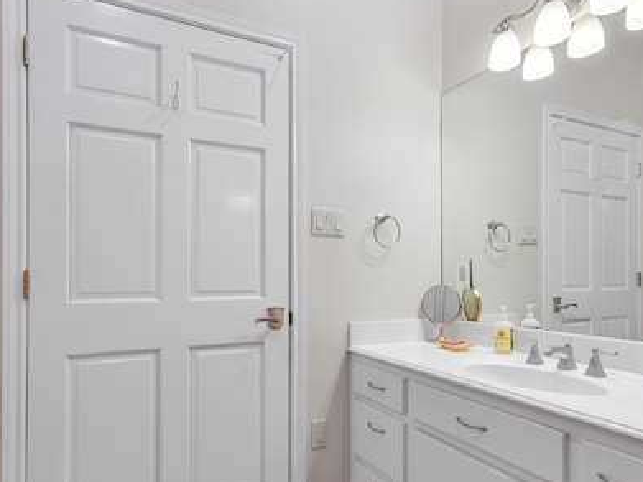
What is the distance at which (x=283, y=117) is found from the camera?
68.1 inches

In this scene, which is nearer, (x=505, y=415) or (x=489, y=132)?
(x=505, y=415)

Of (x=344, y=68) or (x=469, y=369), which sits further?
(x=344, y=68)

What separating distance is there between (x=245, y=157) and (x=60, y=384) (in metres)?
1.02

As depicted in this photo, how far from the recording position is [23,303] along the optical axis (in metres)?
1.26

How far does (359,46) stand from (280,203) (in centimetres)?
81

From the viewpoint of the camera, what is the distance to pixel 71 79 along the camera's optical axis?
1389 mm

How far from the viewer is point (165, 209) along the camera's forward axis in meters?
1.48

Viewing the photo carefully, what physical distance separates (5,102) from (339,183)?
119 cm

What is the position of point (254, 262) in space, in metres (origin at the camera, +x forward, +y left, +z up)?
(1.64, 0.27, -0.09)

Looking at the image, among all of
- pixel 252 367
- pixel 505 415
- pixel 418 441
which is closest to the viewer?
pixel 505 415

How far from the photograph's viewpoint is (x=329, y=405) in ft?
5.75

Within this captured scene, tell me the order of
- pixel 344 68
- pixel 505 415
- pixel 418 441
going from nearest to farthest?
pixel 505 415 < pixel 418 441 < pixel 344 68

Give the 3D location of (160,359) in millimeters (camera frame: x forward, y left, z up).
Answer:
(1432, 569, -420)

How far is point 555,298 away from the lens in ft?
5.37

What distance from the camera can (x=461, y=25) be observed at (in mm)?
2079

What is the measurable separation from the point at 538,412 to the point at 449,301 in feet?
3.20

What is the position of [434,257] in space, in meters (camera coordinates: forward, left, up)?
(2.06, -0.54, -0.09)

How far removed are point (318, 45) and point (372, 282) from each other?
1024 millimetres

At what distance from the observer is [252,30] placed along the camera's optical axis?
1699 millimetres

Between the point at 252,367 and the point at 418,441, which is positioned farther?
the point at 252,367

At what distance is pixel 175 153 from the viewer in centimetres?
151

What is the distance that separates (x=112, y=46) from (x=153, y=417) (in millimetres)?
1271
